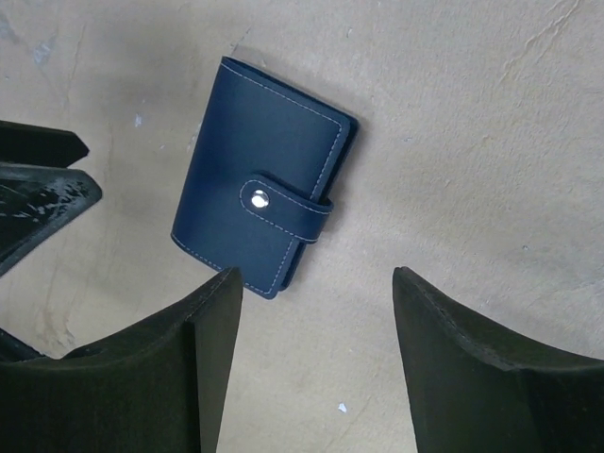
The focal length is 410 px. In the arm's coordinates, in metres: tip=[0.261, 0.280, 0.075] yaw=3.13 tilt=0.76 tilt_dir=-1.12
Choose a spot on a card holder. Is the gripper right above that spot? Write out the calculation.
Card holder: at (276, 137)
Where the gripper would land: (368, 236)
Error right in the picture ≈ -0.040 m
Error up in the picture ≈ 0.050 m
Picture right, in the arm's axes = (cos(yaw), sin(yaw)) = (cos(3.13), sin(3.13)) = (-1.000, 0.012)
Picture up, in the arm's axes = (-sin(yaw), cos(yaw)) = (-0.012, -1.000)
Move = error right · picture right + error up · picture up = -0.040 · (-1.000, 0.012) + 0.050 · (-0.012, -1.000) = (0.039, -0.050) m
Goal = tip + move = (0.261, 0.280) + (0.039, -0.050) = (0.300, 0.230) m
Distance to move = √(0.039² + (-0.050)²) = 0.063 m
Lined up (within 0.02 m)? 0.063 ≥ 0.02, so no
